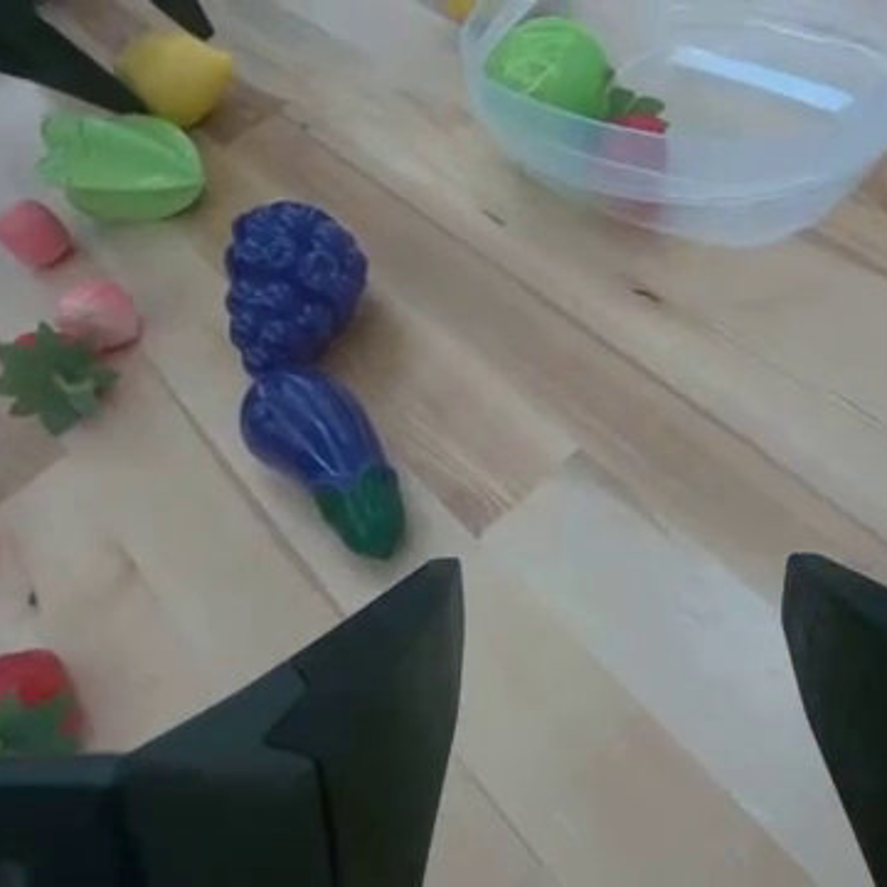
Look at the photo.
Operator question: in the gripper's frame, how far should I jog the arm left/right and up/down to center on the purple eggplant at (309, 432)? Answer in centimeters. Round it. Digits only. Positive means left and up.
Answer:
[8, -3]
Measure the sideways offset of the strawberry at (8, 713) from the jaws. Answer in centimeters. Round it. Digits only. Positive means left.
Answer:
16
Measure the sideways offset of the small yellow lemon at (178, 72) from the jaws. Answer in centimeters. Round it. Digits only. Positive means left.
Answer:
19
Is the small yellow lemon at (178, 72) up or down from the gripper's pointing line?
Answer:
up
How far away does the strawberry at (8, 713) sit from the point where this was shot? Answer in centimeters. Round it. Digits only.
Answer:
22
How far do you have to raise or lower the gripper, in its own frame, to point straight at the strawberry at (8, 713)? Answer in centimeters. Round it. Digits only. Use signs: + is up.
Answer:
-9
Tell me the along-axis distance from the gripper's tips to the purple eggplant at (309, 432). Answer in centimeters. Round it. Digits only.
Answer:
14
